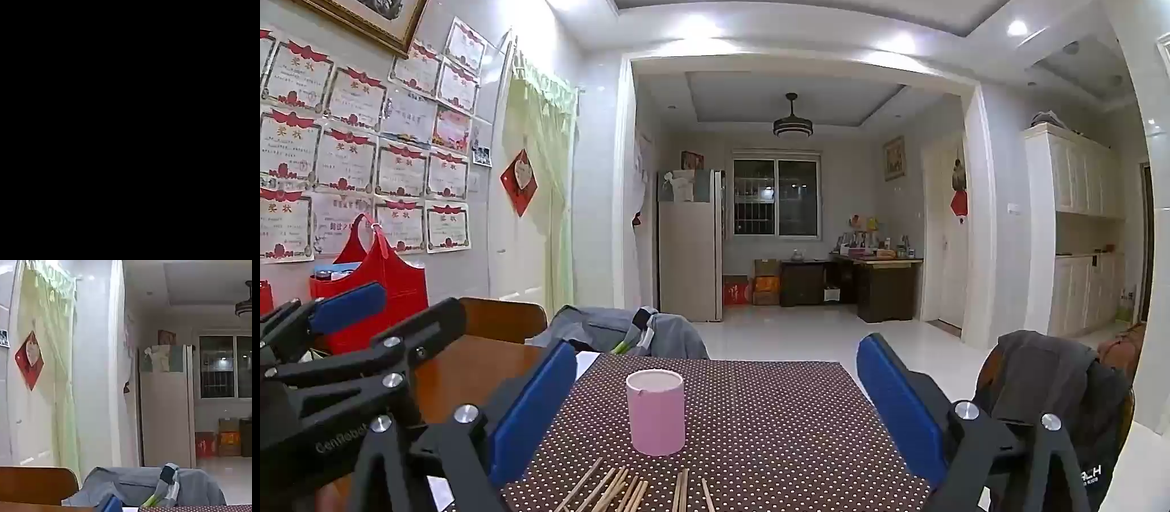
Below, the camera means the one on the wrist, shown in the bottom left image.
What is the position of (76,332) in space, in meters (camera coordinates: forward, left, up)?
(2.565, 0.459, 0.470)

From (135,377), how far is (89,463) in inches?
62.59

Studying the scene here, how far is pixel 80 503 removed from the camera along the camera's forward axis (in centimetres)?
89.1

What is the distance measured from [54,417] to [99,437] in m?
0.432

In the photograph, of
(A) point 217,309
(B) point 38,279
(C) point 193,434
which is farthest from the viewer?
(A) point 217,309

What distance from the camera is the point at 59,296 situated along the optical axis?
7.192 feet

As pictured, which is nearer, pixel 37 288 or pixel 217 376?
pixel 37 288

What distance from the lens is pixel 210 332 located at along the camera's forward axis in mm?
4869

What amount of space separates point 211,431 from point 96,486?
425.0 cm

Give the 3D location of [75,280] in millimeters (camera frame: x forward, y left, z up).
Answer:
(2517, 500, 947)

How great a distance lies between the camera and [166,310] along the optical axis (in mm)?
4927

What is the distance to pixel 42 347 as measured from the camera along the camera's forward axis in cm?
219.0

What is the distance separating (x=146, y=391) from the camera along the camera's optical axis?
391.1cm

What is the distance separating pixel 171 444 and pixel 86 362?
1.863 m

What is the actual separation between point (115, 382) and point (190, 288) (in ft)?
7.563

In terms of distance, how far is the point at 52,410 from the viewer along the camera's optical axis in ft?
7.708

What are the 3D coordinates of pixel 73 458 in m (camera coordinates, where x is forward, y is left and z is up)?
(2.423, 0.469, -0.595)

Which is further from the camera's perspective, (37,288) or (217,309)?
(217,309)

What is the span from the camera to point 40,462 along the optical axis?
6.773 feet

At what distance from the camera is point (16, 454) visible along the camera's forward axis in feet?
5.252

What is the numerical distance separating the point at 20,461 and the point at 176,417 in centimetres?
244.1

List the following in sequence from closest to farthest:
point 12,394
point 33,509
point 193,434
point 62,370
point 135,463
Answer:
point 33,509
point 12,394
point 62,370
point 135,463
point 193,434

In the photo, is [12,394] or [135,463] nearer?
[12,394]
